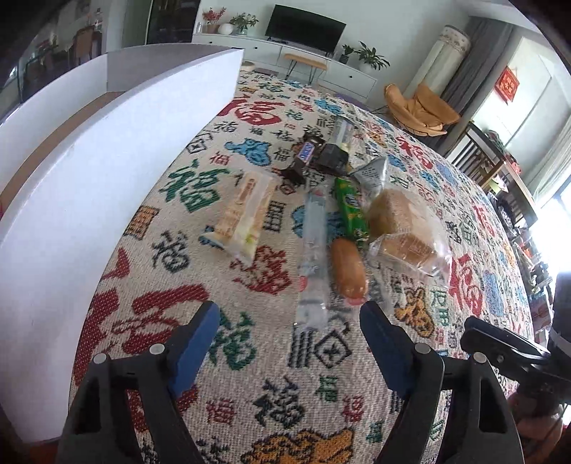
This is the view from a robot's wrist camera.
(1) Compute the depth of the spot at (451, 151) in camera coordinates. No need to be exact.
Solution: It's roughly 1.78 m from the lens.
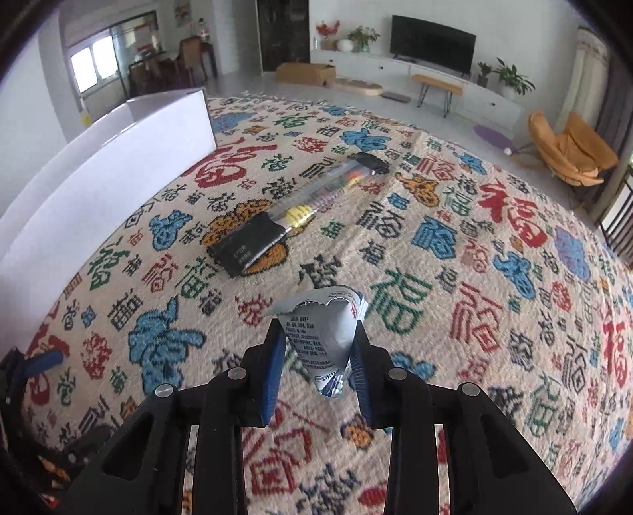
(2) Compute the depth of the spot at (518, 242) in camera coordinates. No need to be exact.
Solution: It's roughly 0.22 m from the lens.
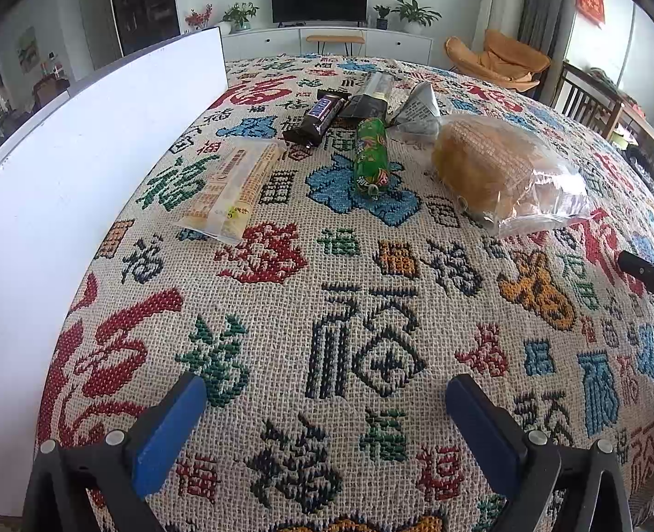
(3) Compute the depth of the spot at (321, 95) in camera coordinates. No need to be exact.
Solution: It's roughly 0.25 m from the lens.
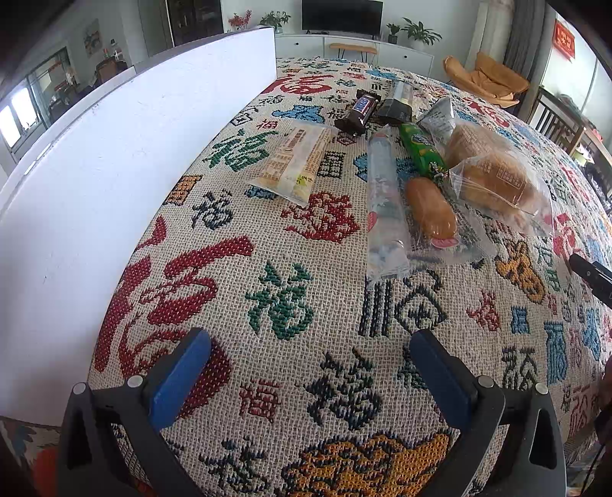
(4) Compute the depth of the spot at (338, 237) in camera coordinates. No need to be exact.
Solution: It's roughly 0.14 m from the lens.
